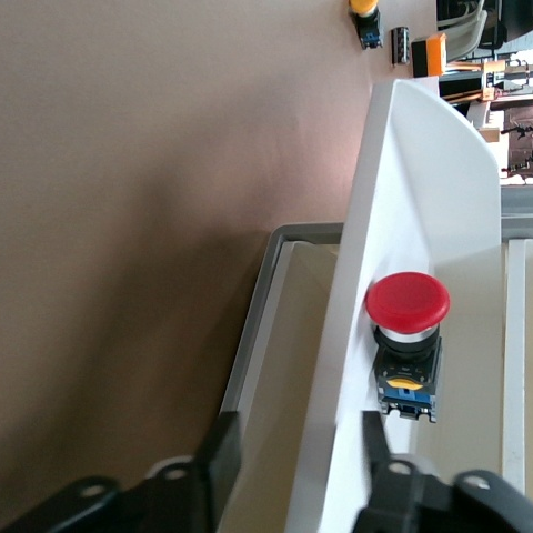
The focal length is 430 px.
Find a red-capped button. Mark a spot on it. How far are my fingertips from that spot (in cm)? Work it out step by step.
Where the fingertips would meet: pixel (301, 434), depth: about 16.4 cm
Red-capped button: pixel (408, 302), depth: about 20.1 cm
Ahead = object depth - fingertip depth = 20.1 - 16.4 = 3.7 cm
Right of the fingertips: about 4.7 cm
Down from the fingertips: about -4.8 cm
Distance = sqrt(ahead^2 + right^2 + down^2) = sqrt(3.7^2 + 4.7^2 + (-4.8)^2) = 7.7 cm
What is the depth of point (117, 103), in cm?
24.6
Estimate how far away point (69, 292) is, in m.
0.224
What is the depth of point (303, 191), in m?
0.476
